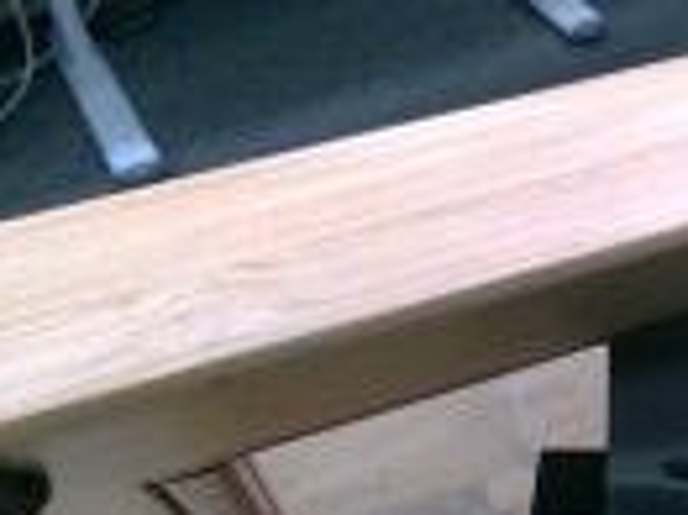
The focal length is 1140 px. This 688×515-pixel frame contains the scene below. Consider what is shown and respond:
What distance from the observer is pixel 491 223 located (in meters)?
0.081

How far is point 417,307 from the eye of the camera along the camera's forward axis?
7.9 cm

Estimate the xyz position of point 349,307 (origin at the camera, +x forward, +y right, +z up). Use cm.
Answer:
(7.9, 0.1, -0.3)

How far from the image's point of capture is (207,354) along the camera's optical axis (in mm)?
78

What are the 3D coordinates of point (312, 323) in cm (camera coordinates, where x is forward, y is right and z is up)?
(7.9, -0.2, -0.4)

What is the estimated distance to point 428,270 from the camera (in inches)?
3.13

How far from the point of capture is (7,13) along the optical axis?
2248 mm

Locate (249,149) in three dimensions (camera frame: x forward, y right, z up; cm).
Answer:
(182.3, -13.1, 16.0)

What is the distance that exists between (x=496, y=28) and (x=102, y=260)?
6.542ft

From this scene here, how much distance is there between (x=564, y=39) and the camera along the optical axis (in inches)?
76.47

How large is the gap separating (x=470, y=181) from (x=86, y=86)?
73.89 inches

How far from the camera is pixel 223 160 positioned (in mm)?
1808

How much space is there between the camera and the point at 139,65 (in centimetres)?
208.5

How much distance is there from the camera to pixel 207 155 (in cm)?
182.3
